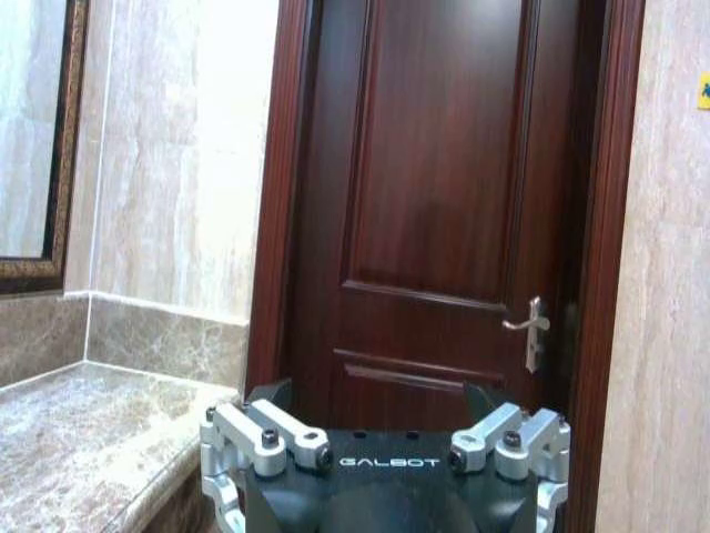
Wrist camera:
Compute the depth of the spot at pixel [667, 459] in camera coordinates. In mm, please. roughly 831 mm
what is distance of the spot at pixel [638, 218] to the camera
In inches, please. roughly 33.2 in
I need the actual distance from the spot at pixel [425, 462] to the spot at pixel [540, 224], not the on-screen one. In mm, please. roughly 948 mm
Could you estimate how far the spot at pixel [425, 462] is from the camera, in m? roughly 0.125 m
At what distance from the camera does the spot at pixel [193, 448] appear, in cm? roughly 59.9 cm
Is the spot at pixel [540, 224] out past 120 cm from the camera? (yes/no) no
